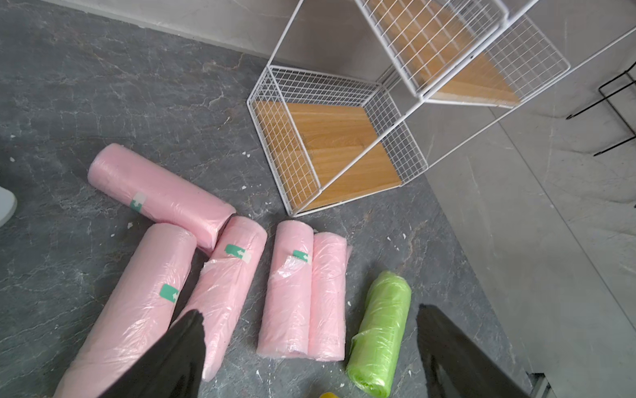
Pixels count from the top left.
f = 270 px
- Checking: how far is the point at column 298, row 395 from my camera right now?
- 31.0 cm
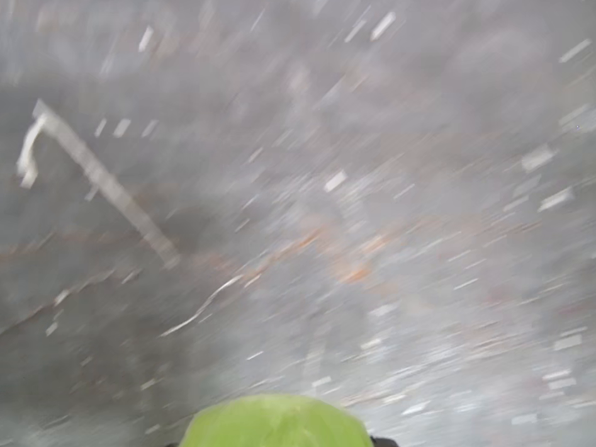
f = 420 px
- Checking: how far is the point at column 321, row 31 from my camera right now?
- 19.7 cm
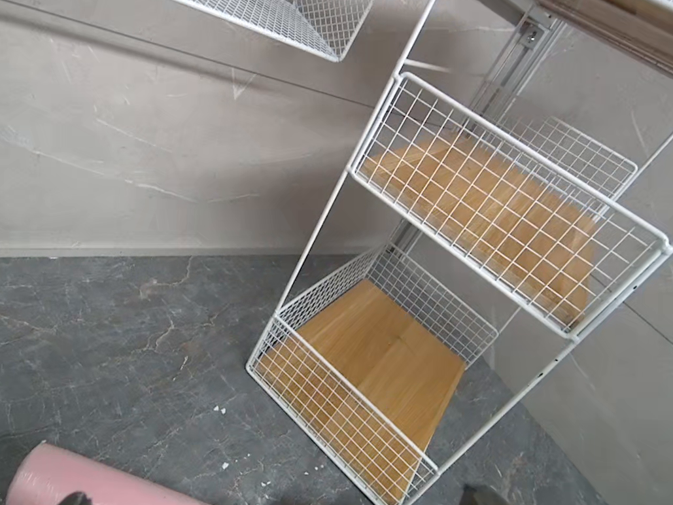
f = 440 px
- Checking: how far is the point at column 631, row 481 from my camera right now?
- 64.3 cm
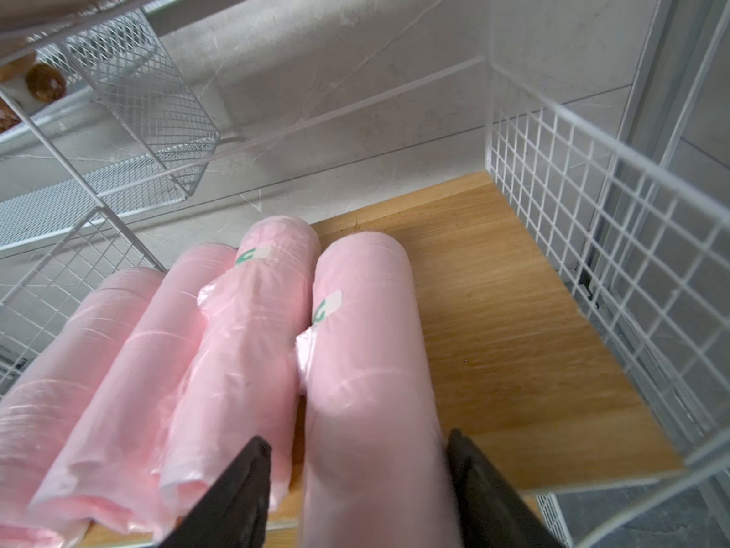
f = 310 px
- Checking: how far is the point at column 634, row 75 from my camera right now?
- 30.1 cm
